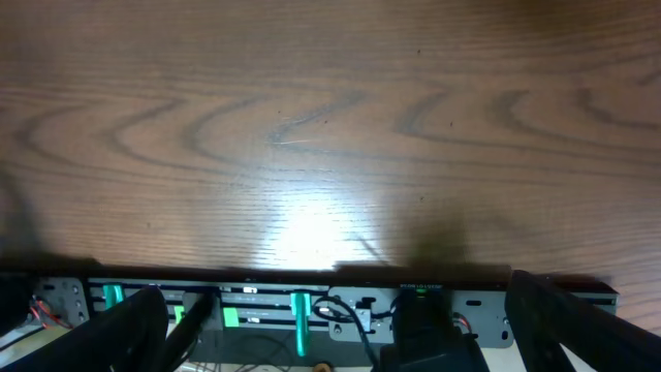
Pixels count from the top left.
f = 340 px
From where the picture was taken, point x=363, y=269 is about 15 inches away.
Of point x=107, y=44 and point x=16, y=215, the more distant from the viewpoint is point x=16, y=215.
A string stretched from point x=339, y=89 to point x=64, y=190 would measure 14 inches.
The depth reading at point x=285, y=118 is 14 inches.
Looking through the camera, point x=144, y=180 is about 15 inches away.
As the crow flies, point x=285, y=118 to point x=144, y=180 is 7 inches.
